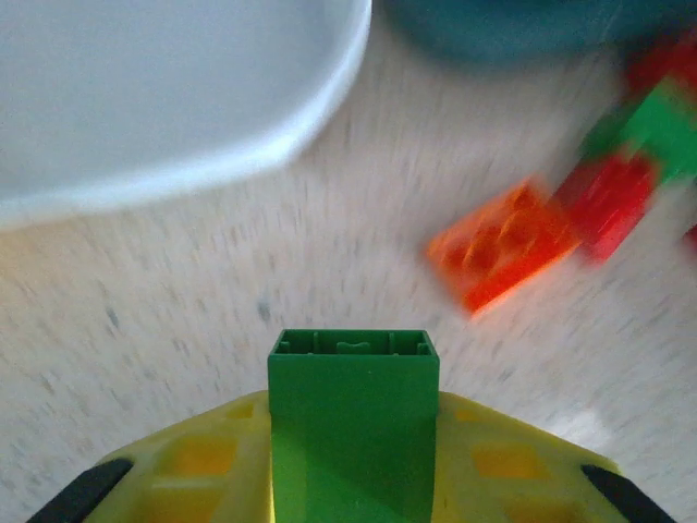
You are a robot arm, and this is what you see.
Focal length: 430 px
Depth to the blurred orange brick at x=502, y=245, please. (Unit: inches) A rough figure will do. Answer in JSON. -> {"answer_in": 6}
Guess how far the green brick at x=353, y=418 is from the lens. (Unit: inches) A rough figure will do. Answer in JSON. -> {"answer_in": 3}
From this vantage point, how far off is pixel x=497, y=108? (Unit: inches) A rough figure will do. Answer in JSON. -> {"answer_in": 7}
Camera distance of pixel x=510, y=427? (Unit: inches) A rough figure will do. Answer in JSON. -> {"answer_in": 3}
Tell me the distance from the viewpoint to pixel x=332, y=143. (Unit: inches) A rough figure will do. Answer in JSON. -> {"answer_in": 7}
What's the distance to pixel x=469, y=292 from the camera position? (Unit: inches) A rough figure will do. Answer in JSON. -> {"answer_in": 6}
